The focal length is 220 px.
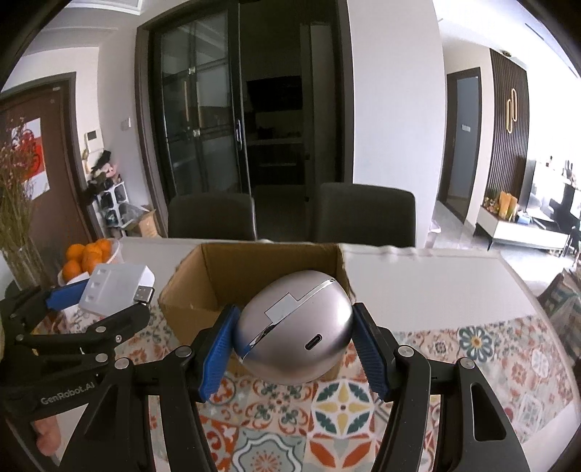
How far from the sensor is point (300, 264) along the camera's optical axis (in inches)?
13.98

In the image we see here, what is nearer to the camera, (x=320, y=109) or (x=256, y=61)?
(x=320, y=109)

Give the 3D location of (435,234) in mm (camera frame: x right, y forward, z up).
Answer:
(1232, 1664, 136)

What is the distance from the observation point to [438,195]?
304.1cm

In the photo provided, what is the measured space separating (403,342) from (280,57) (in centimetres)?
348.1

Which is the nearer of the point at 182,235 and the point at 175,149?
the point at 182,235

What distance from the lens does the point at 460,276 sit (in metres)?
0.467

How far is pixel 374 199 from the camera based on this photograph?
73.2cm

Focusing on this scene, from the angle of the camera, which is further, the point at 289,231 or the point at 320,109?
the point at 289,231

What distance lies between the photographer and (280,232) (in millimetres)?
2159

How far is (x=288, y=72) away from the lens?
240.4 cm

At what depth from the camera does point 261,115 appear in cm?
280.7

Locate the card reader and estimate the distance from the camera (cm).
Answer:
[108,291], 12.9 cm

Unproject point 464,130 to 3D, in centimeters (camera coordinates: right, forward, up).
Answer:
(268.9, 235.5, 188.3)

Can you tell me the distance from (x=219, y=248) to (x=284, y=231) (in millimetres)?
1841

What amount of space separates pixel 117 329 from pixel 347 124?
4.470 feet

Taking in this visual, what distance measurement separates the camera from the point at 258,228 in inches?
88.96

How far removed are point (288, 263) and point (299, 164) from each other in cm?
304.8
